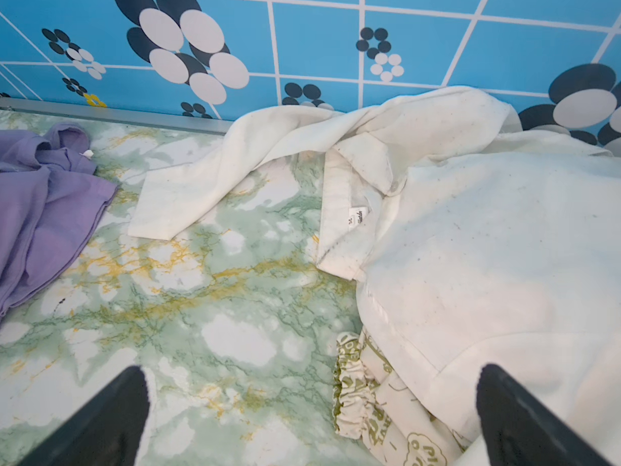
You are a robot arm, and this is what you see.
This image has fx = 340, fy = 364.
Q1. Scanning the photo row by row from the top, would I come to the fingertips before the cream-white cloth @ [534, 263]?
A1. no

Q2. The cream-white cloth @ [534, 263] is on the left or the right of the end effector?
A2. right

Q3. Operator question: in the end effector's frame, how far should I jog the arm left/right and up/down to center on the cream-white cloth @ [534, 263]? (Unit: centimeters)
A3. 16.8 centimeters to the right, 7.0 centimeters down

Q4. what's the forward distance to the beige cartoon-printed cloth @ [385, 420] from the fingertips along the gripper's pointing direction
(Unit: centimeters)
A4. approximately 11.3 centimeters

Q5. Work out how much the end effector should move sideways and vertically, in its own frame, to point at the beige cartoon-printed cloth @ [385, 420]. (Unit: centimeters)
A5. 6.9 centimeters to the right, 20.9 centimeters down

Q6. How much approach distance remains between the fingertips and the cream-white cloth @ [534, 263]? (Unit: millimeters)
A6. approximately 135 millimeters

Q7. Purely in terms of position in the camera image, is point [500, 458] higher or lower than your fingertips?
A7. lower

